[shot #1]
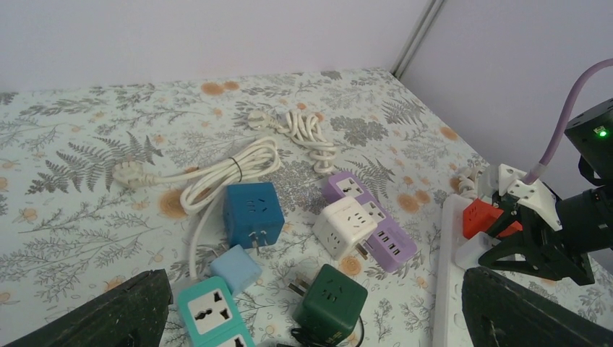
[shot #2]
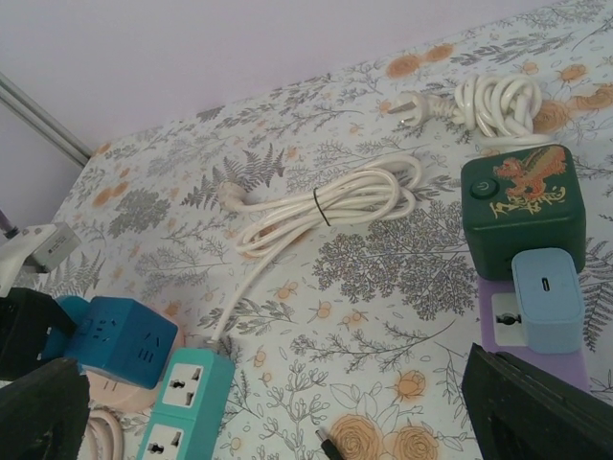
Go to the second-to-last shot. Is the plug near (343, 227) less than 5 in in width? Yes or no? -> yes
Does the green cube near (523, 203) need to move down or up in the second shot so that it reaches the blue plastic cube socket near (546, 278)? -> down
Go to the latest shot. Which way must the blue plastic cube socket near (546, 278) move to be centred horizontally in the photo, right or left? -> left
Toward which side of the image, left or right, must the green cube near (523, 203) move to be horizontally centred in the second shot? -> left
